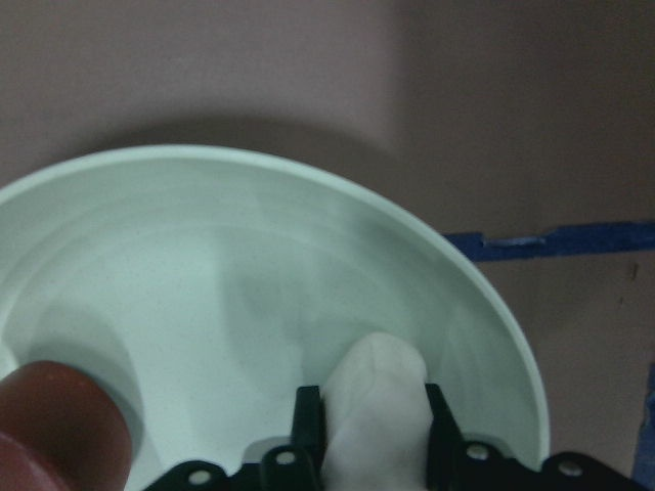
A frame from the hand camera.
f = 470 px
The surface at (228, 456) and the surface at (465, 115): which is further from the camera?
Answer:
The surface at (228, 456)
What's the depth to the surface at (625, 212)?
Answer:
14.3 cm
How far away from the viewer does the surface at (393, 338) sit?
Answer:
15.0 cm
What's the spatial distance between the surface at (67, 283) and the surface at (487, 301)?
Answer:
12.6 cm
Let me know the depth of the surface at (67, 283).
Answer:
14.8 cm
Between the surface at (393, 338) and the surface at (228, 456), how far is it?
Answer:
7.8 cm
